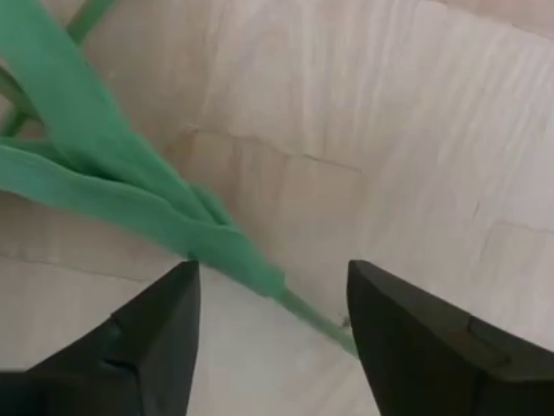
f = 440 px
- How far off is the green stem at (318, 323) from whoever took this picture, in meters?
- 0.137 m
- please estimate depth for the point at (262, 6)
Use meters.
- 0.107 m
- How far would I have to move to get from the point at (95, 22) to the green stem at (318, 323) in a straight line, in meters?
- 0.104 m
